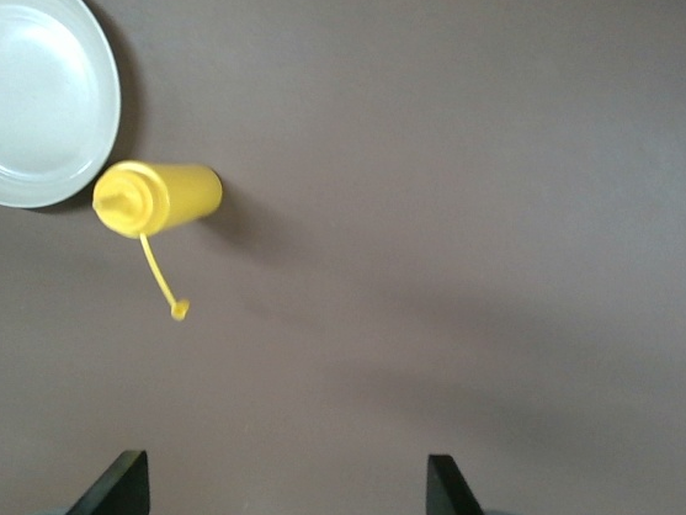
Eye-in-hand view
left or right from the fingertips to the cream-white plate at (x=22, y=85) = left
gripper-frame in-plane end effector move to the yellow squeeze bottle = 10 centimeters left and 10 centimeters up
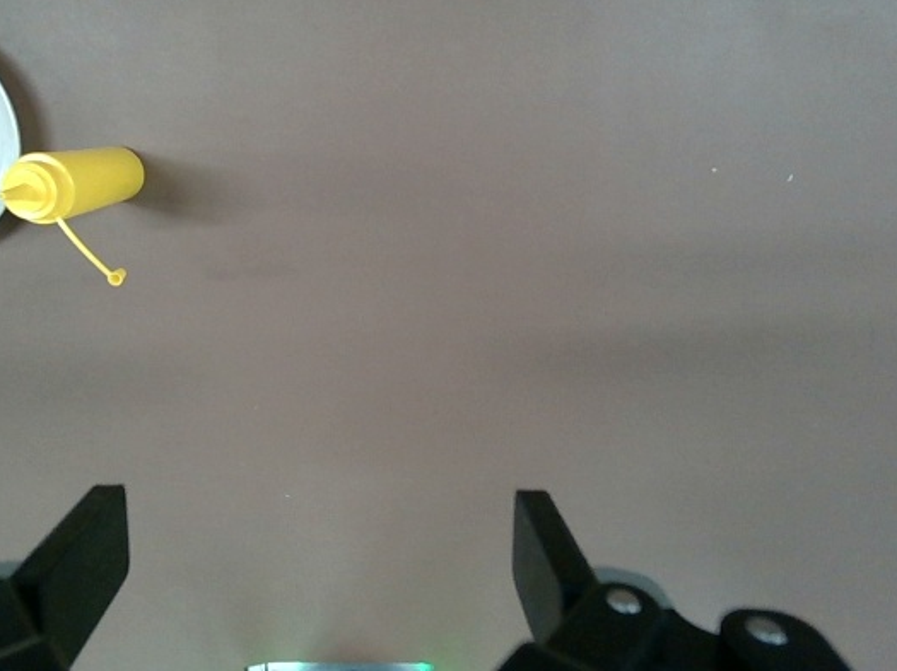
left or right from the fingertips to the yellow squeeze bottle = left
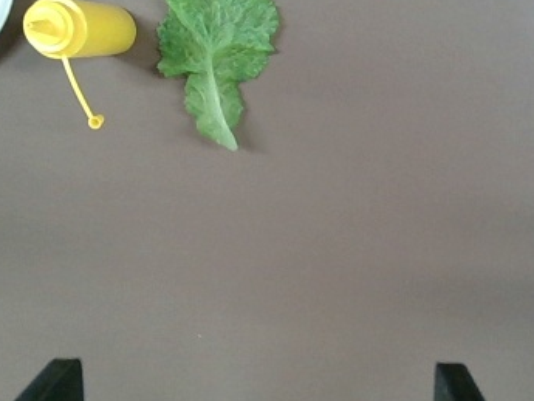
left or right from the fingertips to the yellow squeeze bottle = left
